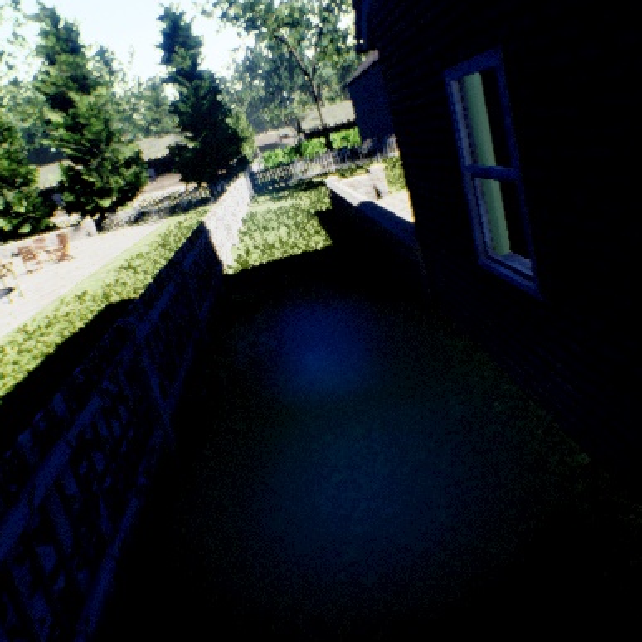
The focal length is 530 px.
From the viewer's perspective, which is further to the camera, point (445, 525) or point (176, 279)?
point (176, 279)

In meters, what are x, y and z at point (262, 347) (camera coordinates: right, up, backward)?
(-0.76, -0.32, -6.82)

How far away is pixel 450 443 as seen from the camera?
12.9ft

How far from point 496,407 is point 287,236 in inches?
406

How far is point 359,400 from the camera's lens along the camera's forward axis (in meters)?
4.87

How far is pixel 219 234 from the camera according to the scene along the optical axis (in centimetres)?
1196

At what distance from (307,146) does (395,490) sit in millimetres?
53950

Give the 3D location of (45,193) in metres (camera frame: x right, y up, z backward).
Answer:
(-28.22, 13.01, -51.37)

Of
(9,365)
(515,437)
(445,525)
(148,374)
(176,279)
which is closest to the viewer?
(445,525)

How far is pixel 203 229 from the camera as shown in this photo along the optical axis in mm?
9417

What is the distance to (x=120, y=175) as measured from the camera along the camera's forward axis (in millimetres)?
31688

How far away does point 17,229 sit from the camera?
3127 centimetres

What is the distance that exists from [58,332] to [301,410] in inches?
273

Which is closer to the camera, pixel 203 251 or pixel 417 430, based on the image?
pixel 417 430

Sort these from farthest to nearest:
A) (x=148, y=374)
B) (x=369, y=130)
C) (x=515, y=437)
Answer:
1. (x=369, y=130)
2. (x=148, y=374)
3. (x=515, y=437)

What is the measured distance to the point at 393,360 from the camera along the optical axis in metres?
5.46

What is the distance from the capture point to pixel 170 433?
481 centimetres

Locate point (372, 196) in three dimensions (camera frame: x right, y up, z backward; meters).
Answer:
(1.53, 3.80, -15.96)

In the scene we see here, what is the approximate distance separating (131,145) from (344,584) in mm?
33818

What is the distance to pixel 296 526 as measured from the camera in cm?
358

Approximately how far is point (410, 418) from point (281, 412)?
1230mm

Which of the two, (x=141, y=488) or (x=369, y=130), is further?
(x=369, y=130)

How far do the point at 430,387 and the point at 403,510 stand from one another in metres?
1.51
